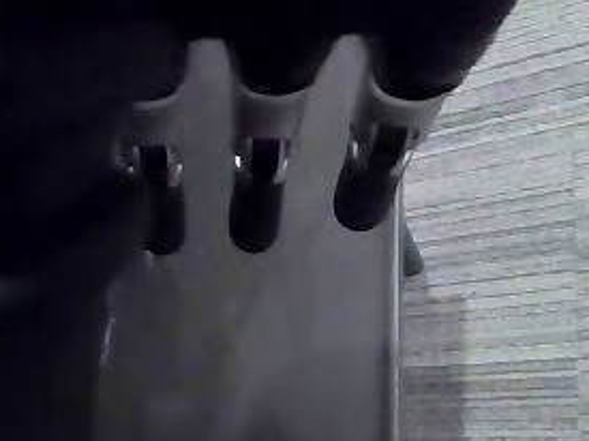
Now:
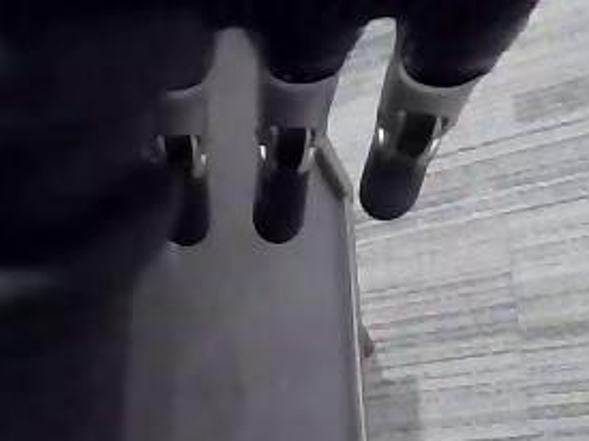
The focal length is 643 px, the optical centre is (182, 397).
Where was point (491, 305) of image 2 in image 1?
[548, 223]
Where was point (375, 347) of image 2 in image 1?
[425, 265]
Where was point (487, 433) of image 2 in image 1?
[531, 355]
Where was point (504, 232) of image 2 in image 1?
[569, 146]
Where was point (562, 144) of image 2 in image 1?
out of view
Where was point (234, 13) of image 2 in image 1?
on the gripper
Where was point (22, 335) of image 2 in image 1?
on the gripper
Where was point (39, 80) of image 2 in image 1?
on the gripper
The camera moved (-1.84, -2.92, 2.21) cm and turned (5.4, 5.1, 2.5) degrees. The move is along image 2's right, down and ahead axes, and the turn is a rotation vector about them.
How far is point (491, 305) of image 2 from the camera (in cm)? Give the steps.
Match in image 1: (548, 223)
Lens distortion: small
Without the rotation = (548, 223) rotated by (-5.4, -5.1, -2.5) degrees = (463, 279)
Shift in x = 463 - 491 = -28 px
Pixels from centre = 463 - 182 = 281 px
Depth = (focal length * move right - pixels from centre * move ahead) / shift = (643 * (-1.84) - 281 * 2.21) / (-28) = (-1183.12 - 621.01) / (-28) = -1804.13 / (-28) = 64.4 cm
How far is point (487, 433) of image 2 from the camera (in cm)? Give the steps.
Match in image 1: (531, 355)
Lens distortion: small
Without the rotation = (531, 355) rotated by (-5.4, -5.1, -2.5) degrees = (459, 403)
Shift in y = 403 - 433 = -30 px
Pixels from centre = 403 - 397 = 6 px
Depth = (focal length * move down - pixels from centre * move ahead) / shift = (643 * (-2.92) - 6 * 2.21) / (-30) = (-1877.56 - 13.26) / (-30) = -1890.82 / (-30) = 63.0 cm
